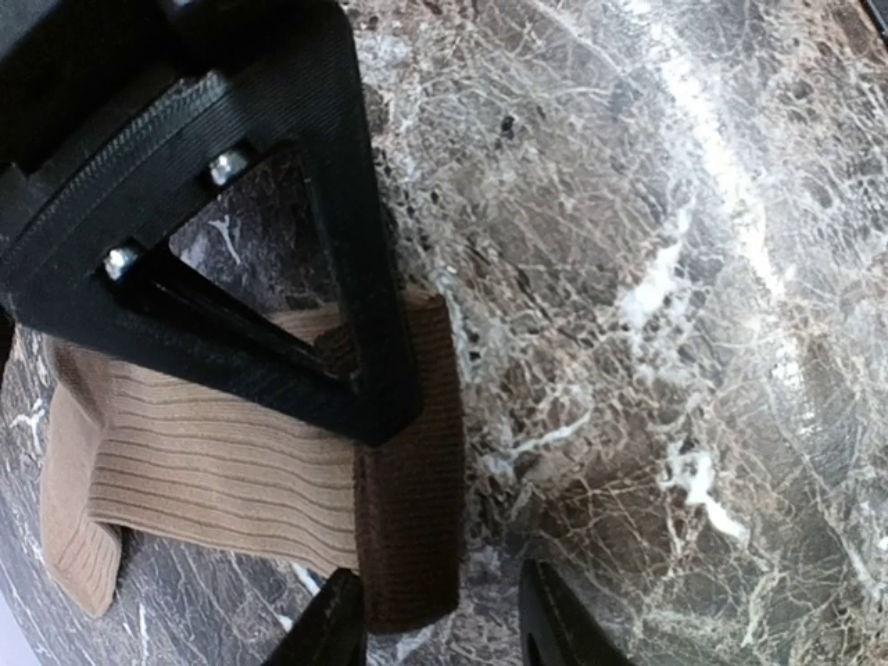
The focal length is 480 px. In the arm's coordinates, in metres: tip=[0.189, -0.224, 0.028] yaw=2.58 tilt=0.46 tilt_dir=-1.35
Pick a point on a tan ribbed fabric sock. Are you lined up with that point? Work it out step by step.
Tan ribbed fabric sock: at (199, 465)
Where the gripper would land: (461, 558)
Error right in the picture: about -0.085 m
Error up in the picture: about 0.010 m
Picture right, in the arm's axes = (cos(yaw), sin(yaw)) = (cos(2.58), sin(2.58)) = (-0.846, 0.533)
Picture up, in the arm's axes = (-sin(yaw), cos(yaw)) = (-0.533, -0.846)
Move = error right * picture right + error up * picture up = -0.085 * (-0.846, 0.533) + 0.010 * (-0.533, -0.846) = (0.067, -0.054) m
Target = tip + move = (0.189, -0.224) + (0.067, -0.054) = (0.256, -0.278) m
Distance to move = sqrt(0.067^2 + (-0.054)^2) = 0.086 m
Lined up (within 0.02 m)? 0.086 >= 0.02, so no
